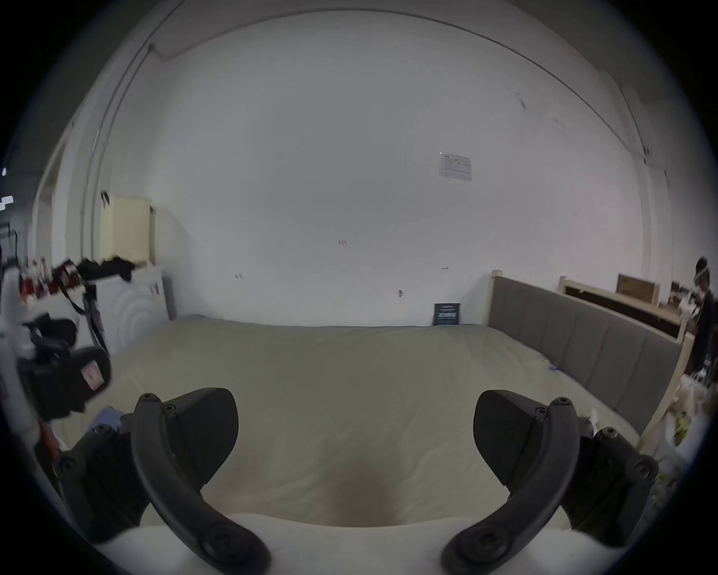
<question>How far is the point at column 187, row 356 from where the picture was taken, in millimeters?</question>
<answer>678</answer>
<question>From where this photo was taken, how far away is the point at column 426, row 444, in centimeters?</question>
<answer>40.5</answer>
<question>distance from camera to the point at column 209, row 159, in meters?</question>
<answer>1.005</answer>
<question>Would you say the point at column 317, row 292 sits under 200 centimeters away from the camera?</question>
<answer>Yes</answer>
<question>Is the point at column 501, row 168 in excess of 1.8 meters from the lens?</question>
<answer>No</answer>
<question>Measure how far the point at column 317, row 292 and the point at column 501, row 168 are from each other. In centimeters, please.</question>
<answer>145.6</answer>
